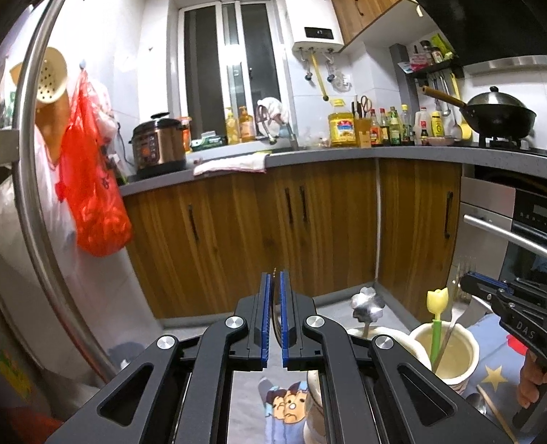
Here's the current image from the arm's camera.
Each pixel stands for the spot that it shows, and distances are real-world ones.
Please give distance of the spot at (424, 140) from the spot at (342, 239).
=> Approx. 0.751 metres
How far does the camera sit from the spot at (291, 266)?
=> Approx. 1.003 metres
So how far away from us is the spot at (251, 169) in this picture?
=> Approx. 0.823 metres
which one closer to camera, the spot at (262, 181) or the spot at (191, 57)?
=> The spot at (262, 181)
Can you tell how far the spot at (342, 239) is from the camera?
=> Approx. 1.002 metres
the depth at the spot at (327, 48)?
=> Approx. 1.151 metres
